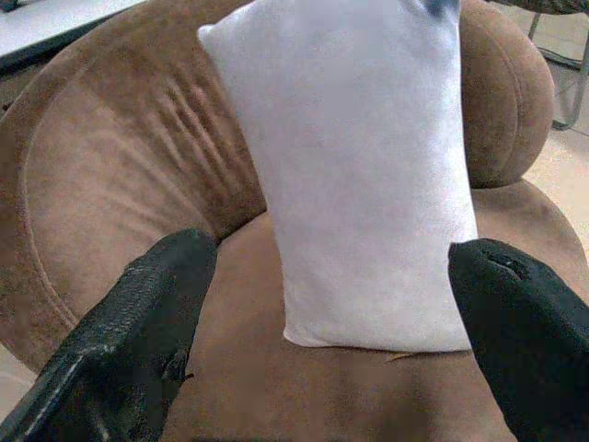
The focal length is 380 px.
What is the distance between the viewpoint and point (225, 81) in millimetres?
390

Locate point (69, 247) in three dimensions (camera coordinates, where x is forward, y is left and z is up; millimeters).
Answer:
(453, 278, -34)

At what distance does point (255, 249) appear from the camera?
0.68 m

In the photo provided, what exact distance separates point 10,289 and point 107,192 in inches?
6.38

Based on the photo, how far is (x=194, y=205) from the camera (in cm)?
64.2

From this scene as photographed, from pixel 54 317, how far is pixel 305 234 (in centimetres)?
30.1

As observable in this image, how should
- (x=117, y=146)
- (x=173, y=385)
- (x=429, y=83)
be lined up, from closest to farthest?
(x=173, y=385) → (x=429, y=83) → (x=117, y=146)

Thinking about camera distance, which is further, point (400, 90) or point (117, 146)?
point (117, 146)

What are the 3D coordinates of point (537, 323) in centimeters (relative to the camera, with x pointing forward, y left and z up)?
(6.7, -4.3, -1.9)

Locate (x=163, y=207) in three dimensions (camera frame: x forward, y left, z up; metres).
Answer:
(0.591, 0.213, 0.018)

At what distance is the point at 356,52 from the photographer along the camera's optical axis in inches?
12.43

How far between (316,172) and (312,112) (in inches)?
2.18

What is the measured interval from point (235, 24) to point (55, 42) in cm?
45.3

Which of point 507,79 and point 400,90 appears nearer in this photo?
point 400,90

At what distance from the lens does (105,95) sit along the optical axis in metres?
0.55

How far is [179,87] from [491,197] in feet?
1.87

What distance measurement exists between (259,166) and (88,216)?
248 millimetres

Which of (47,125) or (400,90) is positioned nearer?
(400,90)

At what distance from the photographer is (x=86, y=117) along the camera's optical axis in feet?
1.73

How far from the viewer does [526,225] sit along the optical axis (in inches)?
24.09

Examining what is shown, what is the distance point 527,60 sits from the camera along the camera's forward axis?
57.0cm

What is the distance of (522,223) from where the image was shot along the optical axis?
616mm

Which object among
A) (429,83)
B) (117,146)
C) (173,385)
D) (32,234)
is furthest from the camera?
(117,146)
